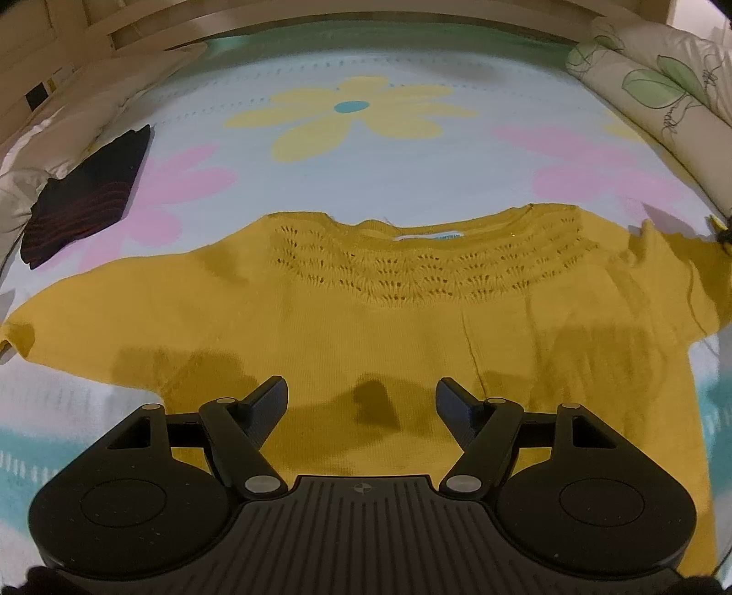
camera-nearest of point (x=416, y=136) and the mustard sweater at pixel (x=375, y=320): the mustard sweater at pixel (x=375, y=320)
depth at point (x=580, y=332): 204 mm
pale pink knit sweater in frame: no
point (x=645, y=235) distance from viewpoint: 241 mm
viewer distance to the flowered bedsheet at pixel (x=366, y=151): 340 mm
